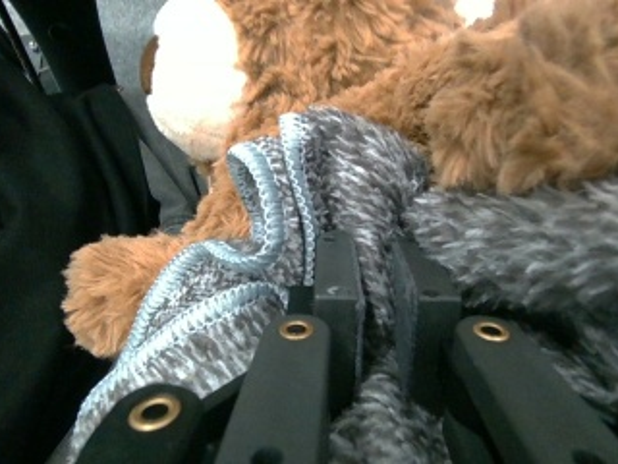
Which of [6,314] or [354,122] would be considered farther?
[6,314]

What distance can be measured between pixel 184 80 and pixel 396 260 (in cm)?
12.8

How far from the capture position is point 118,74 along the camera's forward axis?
1237 mm

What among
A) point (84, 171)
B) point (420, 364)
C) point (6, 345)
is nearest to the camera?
point (420, 364)

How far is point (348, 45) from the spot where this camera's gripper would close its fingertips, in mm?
93

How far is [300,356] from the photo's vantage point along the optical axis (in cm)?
6.4

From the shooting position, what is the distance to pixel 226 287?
0.340 ft

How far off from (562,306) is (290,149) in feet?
0.232

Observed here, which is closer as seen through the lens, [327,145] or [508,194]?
[508,194]

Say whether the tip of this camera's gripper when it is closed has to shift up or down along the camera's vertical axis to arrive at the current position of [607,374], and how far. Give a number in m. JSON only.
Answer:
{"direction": "down", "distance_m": 0.020}

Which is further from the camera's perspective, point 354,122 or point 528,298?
point 354,122

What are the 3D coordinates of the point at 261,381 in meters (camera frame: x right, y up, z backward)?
(-0.007, -0.021, -0.059)

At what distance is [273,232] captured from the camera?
103mm

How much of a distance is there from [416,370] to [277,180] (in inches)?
2.24

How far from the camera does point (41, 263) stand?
0.254 metres

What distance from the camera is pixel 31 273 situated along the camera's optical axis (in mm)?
250

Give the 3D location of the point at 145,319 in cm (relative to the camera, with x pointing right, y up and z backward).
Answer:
(-3.9, -2.1, -10.3)

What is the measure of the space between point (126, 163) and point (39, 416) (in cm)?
18.9

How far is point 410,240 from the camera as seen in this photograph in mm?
99

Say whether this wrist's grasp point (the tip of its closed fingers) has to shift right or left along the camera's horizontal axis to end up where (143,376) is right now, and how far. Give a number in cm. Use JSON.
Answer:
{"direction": "left", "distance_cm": 4.6}

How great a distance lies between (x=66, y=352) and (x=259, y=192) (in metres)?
0.217

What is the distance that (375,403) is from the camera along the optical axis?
3.10 inches

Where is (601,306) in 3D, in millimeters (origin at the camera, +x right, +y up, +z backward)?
(54, -14, -75)

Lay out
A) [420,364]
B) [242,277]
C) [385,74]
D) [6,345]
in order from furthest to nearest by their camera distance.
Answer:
1. [6,345]
2. [385,74]
3. [242,277]
4. [420,364]

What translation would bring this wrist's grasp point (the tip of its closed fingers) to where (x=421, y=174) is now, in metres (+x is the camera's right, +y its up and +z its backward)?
(0.018, 0.023, -0.005)

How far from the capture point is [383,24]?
16.1 cm

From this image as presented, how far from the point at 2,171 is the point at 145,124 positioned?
14.0 centimetres
